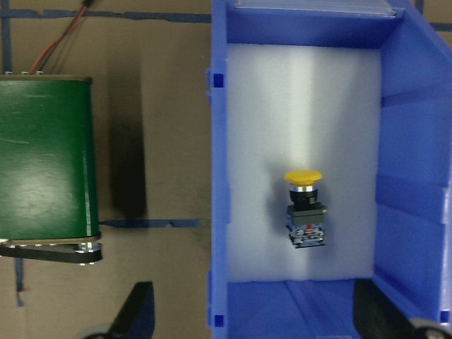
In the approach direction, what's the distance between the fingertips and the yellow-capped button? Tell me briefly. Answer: The yellow-capped button is 19.3cm ahead.
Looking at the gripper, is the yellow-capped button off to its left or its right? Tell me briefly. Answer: right
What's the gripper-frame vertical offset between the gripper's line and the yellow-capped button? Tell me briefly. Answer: Offset is 2.9cm up.
